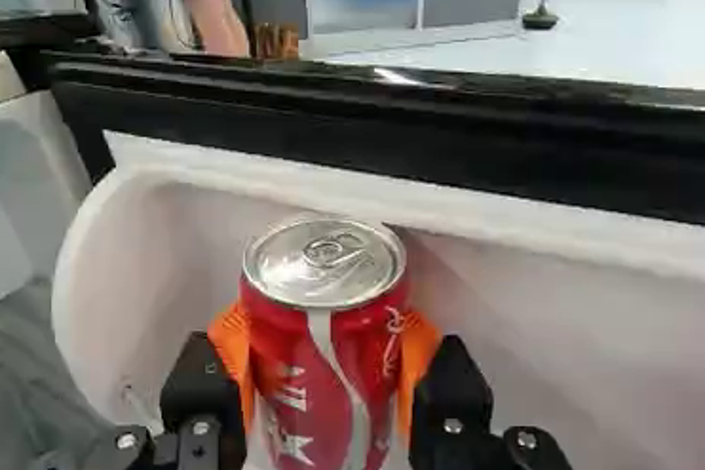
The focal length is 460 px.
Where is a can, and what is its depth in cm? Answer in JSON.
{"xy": [322, 404], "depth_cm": 14.2}
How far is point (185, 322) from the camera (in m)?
0.242
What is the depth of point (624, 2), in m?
4.604
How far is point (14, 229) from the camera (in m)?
0.313
